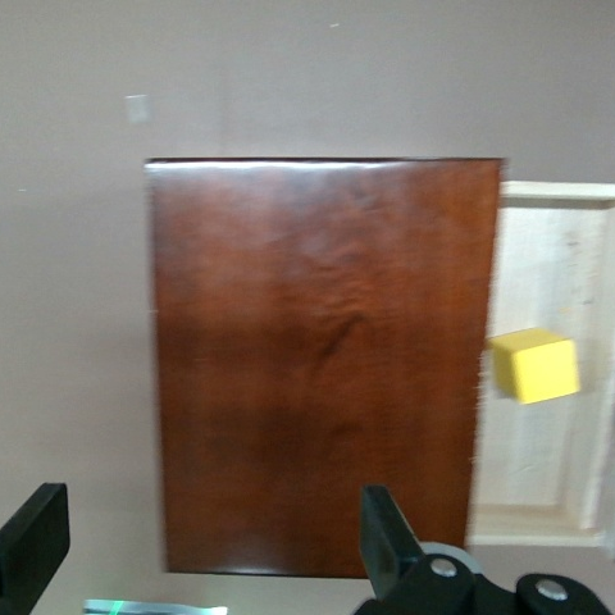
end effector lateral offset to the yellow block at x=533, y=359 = 0.253 m right
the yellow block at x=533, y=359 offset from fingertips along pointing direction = 0.255 m
